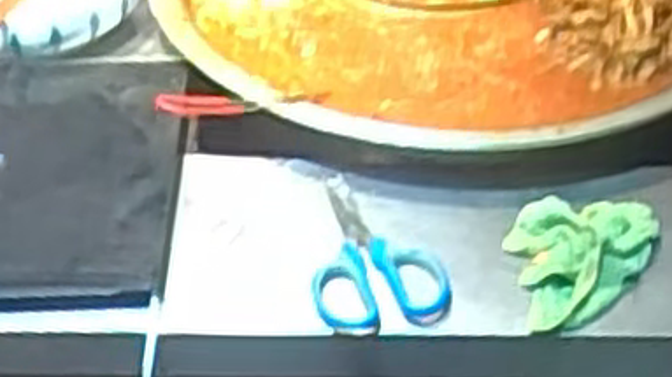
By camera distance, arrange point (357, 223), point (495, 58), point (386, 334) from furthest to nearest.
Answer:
point (495, 58)
point (357, 223)
point (386, 334)

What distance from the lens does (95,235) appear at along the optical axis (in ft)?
3.10

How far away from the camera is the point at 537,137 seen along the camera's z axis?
995mm

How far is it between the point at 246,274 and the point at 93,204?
0.429 ft

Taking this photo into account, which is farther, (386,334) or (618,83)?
(618,83)

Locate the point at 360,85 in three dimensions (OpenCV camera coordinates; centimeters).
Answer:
(2.1, -9.0, 107.5)

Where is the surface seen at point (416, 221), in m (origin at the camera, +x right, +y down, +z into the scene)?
(0.066, 0.027, 1.009)

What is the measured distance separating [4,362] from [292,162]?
285 millimetres

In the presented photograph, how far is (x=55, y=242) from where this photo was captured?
93.8 cm

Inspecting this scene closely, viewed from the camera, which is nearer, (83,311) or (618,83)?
(83,311)

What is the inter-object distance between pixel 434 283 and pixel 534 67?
0.859 feet

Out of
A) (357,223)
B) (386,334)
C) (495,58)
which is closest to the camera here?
(386,334)

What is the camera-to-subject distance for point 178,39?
111.1cm

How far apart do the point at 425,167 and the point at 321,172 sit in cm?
9.3

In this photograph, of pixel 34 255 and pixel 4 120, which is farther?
pixel 4 120

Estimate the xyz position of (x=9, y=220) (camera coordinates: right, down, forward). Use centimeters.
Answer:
(-24.7, 2.4, 95.2)

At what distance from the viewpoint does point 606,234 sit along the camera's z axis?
924mm

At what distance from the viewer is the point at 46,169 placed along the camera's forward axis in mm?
1032

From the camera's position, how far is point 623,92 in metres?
1.05

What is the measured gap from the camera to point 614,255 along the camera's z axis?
91.8 centimetres

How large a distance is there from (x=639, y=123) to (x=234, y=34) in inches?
14.17

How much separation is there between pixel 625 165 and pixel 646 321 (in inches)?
7.08

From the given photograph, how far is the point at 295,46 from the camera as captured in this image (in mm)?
1130
